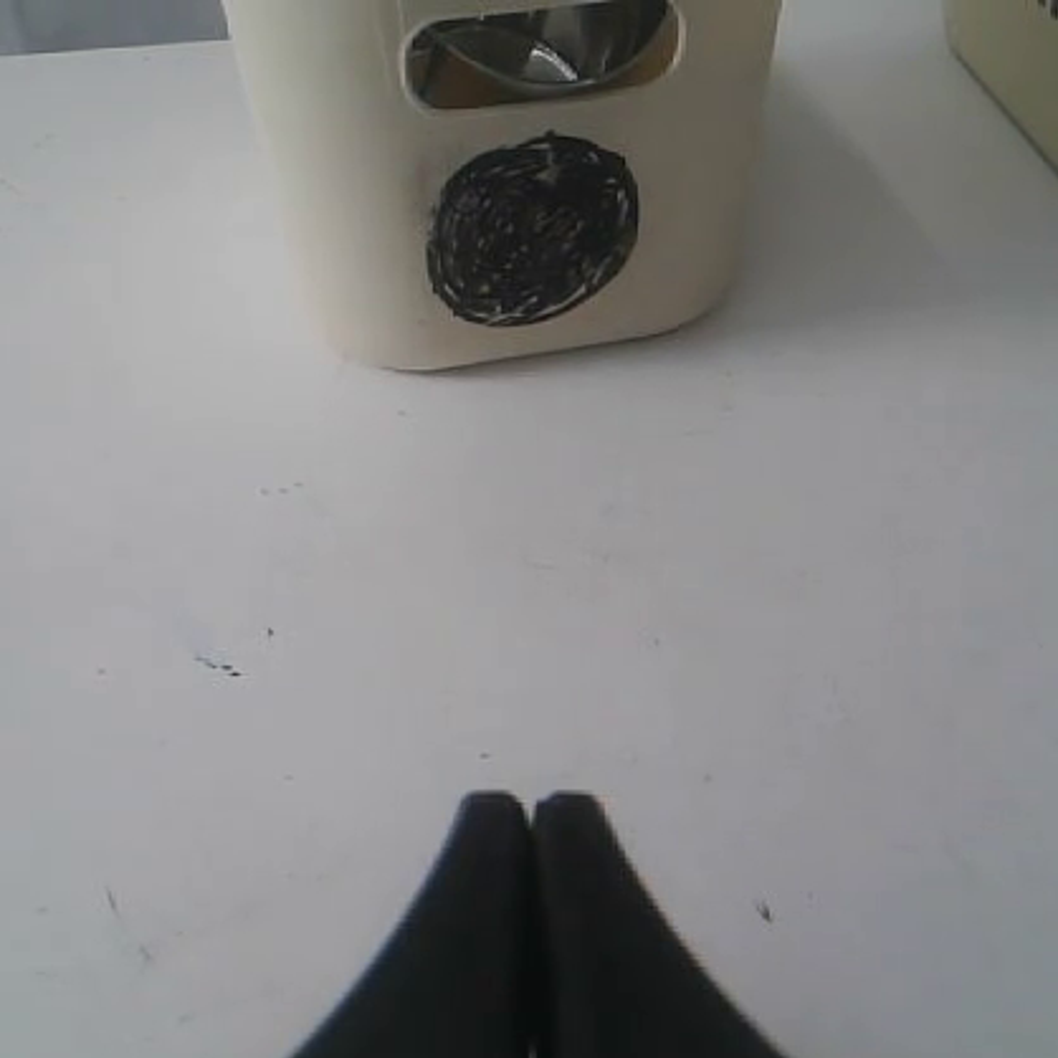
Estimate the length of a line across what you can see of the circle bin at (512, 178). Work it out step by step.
Actual size ≈ 14.8 cm
Edge pixels: (279, 184), (750, 184)
Size in the image = 750 - 279 = 471 px
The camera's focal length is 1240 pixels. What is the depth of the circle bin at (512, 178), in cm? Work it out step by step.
Depth = focal length × actual size / size in the image = 1240 × 14.8 / 471 = 39.0 cm
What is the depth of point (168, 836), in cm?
28.1
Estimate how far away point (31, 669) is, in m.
0.321
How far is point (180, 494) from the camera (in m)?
0.374
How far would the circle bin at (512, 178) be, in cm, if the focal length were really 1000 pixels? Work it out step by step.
Depth = focal length × actual size / size in the image = 1000 × 14.8 / 471 = 31.4 cm
